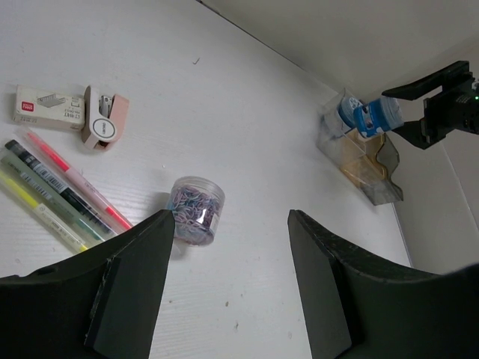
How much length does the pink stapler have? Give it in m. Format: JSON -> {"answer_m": 0.057}
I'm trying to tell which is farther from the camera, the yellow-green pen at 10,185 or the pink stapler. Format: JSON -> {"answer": "pink stapler"}
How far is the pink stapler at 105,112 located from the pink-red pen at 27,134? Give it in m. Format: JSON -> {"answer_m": 0.070}
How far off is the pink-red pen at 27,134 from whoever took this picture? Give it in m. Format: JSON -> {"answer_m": 0.254}
